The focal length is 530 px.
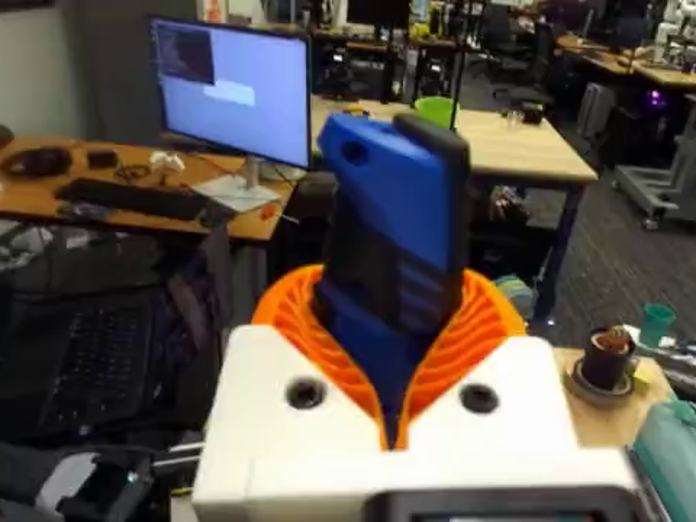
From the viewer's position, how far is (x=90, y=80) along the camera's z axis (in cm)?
418.9

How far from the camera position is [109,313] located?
1.068 metres

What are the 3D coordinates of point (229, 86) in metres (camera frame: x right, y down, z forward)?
(-0.388, -0.578, 1.763)

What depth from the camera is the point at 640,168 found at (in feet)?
17.087

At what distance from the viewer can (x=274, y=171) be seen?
7.260ft

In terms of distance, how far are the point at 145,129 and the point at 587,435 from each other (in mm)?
4147

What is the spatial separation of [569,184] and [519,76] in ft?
16.329

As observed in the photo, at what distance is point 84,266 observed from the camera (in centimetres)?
329.1

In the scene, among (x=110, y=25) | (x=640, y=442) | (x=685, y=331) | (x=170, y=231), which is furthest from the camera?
(x=110, y=25)

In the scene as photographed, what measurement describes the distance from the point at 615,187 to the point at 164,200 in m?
4.697

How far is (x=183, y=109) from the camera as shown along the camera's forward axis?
1.949 meters

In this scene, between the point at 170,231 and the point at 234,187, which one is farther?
the point at 234,187

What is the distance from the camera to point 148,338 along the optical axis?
1009 millimetres

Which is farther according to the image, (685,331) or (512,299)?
(685,331)

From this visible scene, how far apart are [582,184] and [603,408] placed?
1898 millimetres

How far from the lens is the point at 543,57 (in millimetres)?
6730

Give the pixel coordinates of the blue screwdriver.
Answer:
(390, 189)

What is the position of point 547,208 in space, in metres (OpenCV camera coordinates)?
(1.658, -0.441, 4.328)
